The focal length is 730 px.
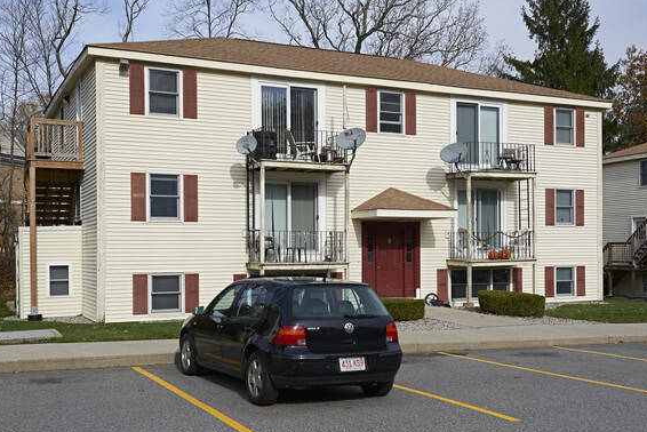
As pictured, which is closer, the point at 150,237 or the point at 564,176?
the point at 150,237

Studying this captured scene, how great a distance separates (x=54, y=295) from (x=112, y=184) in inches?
147

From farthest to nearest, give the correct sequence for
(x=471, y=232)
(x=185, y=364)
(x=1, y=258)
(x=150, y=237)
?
(x=1, y=258) → (x=471, y=232) → (x=150, y=237) → (x=185, y=364)

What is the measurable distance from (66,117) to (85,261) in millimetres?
5699

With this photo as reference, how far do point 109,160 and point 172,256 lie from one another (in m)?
2.87

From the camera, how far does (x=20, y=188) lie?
132ft

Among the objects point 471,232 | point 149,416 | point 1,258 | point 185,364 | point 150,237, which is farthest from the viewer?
point 1,258

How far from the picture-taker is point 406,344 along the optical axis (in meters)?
13.4

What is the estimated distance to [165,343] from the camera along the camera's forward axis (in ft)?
42.9

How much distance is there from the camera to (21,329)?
15.2 meters

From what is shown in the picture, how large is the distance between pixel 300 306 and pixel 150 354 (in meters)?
4.17

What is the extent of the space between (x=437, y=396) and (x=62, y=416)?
4.39 metres

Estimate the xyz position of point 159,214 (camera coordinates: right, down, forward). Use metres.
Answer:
(-4.18, -0.04, 18.58)

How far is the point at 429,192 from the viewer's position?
22.0 m

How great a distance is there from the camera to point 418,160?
21861 millimetres

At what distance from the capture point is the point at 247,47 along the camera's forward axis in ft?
73.4

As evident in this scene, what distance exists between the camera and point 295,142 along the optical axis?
19.8 meters

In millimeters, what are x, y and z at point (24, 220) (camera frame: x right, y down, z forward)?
(-9180, 123, 22383)

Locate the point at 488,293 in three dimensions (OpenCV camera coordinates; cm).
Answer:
(442, 206, 1960)

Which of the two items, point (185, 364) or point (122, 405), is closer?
point (122, 405)

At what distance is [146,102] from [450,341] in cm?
973

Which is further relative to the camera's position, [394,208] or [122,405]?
[394,208]

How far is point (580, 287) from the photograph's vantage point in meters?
24.4
